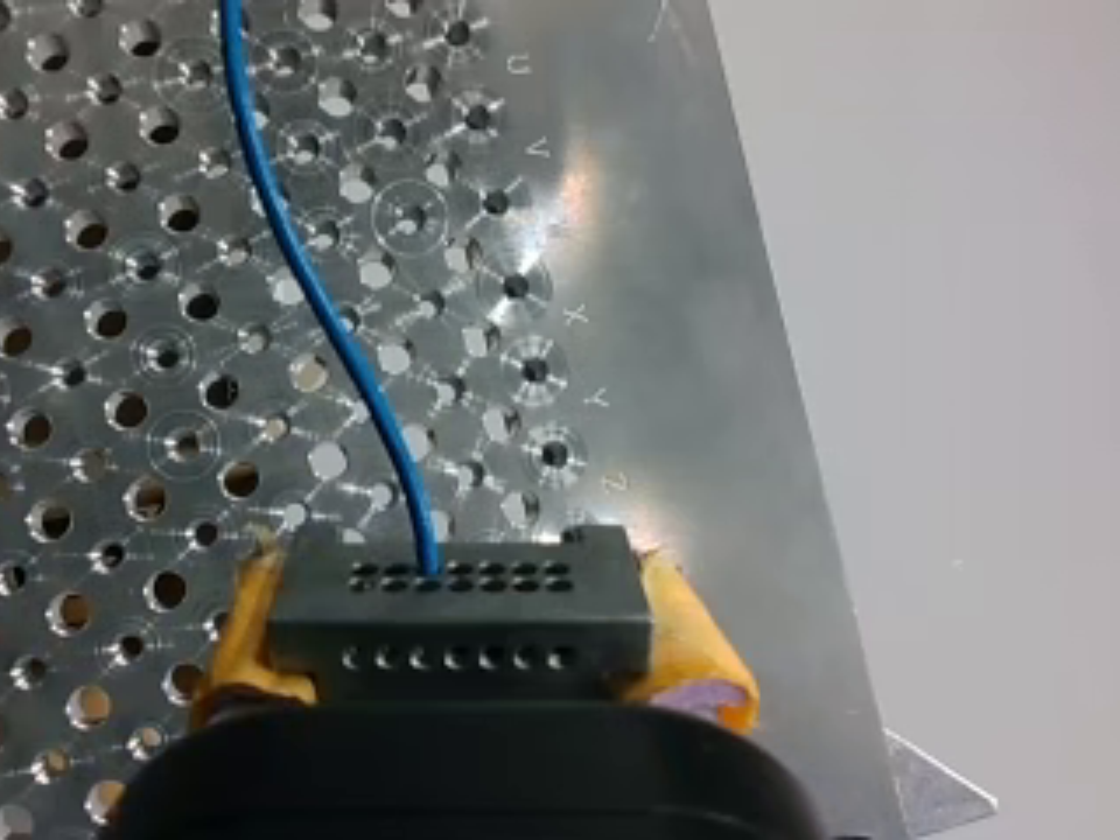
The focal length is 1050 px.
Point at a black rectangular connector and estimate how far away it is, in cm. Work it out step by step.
Pixel: (523, 628)
Opposite edges: (270, 616), (645, 611)
Span in the image = sqrt((645 - 270)^2 + (616 - 611)^2) = 375 px
Physical span ≈ 3.8 cm
Distance from the camera = focal length * physical span / span in the image = 1050 * 3.8 / 375 = 10.6 cm
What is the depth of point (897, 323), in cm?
26.1
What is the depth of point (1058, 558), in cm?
26.6
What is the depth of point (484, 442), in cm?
23.8
